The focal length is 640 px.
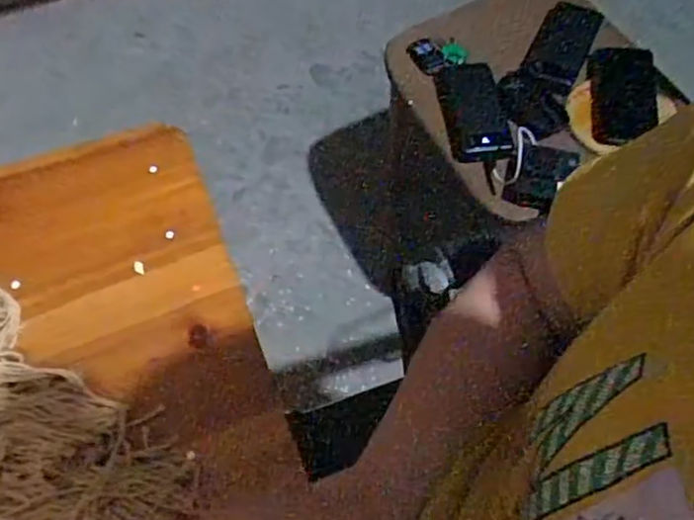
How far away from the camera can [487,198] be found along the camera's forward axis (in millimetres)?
827

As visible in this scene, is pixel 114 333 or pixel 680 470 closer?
pixel 680 470

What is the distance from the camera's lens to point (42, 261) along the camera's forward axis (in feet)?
1.467

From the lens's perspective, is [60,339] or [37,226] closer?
[60,339]

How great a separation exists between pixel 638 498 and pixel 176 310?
0.292 metres

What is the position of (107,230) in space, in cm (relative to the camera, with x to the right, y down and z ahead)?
(-17.3, -2.1, 46.1)

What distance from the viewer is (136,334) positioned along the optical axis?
418 mm

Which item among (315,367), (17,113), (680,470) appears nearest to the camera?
(680,470)

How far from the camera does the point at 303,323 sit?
3.818ft

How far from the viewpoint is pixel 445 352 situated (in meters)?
0.396

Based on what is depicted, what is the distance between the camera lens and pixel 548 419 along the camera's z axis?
0.996 ft

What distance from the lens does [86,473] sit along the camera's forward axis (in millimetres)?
358

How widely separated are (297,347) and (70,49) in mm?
869

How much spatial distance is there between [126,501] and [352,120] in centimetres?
115.0

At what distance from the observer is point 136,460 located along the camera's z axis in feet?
1.232

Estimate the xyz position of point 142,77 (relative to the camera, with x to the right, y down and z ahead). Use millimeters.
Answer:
(-483, -432, 1513)

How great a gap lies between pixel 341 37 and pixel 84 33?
22.42 inches

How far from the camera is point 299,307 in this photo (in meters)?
1.175

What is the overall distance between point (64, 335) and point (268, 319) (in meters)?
0.751

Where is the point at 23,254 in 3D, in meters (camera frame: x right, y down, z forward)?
(-0.227, -0.004, 0.448)

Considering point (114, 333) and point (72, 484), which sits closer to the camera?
point (72, 484)

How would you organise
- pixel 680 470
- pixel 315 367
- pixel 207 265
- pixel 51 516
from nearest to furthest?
1. pixel 680 470
2. pixel 51 516
3. pixel 207 265
4. pixel 315 367

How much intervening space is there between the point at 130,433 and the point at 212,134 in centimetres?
103.3
